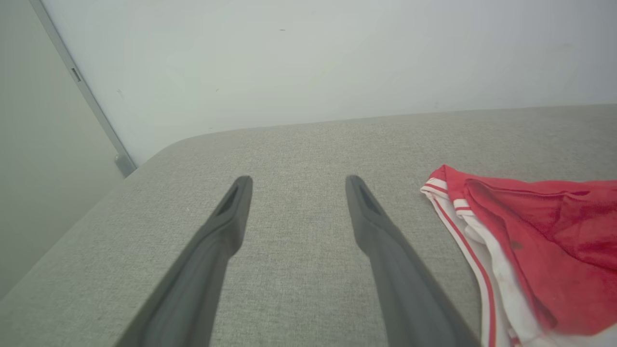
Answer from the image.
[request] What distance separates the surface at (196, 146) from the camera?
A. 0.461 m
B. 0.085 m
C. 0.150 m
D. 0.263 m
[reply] A
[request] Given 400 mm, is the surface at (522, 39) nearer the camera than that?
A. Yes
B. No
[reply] B
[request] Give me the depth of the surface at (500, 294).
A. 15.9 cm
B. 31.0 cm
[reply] A
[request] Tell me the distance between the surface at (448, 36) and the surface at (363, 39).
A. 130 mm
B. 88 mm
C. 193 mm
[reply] C
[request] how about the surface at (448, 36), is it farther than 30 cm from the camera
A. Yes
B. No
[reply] A
